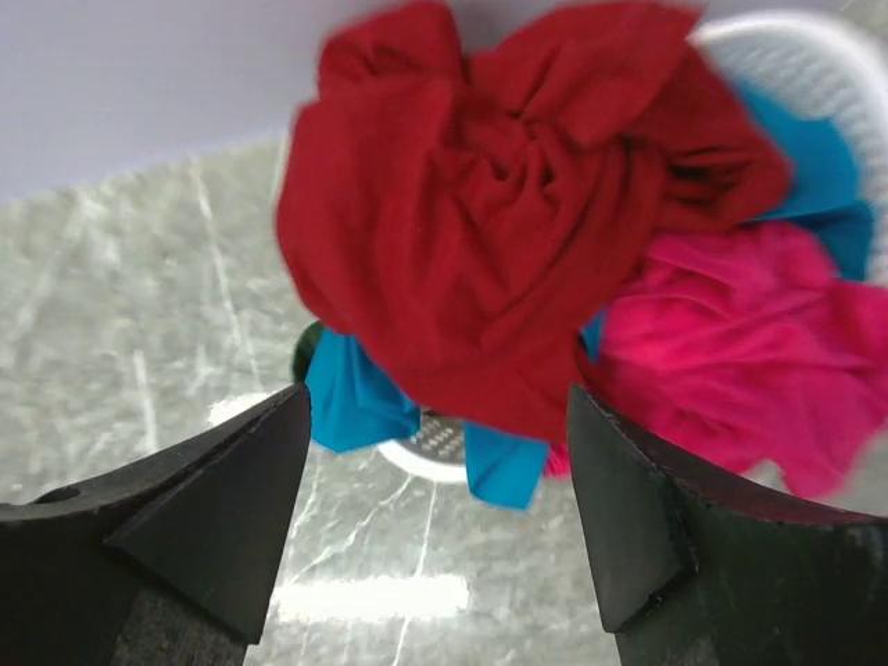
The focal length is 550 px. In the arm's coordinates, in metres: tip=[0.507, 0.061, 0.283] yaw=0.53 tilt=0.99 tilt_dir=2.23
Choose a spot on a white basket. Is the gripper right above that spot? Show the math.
White basket: at (822, 68)
Going straight down, the gripper lands at: (499, 392)
Gap right in the picture ~ 0.191 m
Gap up in the picture ~ 0.195 m
Picture right, in the arm's axes = (cos(yaw), sin(yaw)) = (cos(0.53), sin(0.53)) = (0.863, 0.506)
Picture up, in the arm's axes = (-sin(yaw), cos(yaw)) = (-0.506, 0.863)
Move = gap right * picture right + gap up * picture up = 0.191 * (0.863, 0.506) + 0.195 * (-0.506, 0.863) = (0.066, 0.265) m
Goal = tip + move = (0.507, 0.061) + (0.066, 0.265) = (0.573, 0.326) m
Length of the move = sqrt(0.066**2 + 0.265**2) = 0.273 m
Lined up (within 0.02 m)? 0.273 >= 0.02, so no
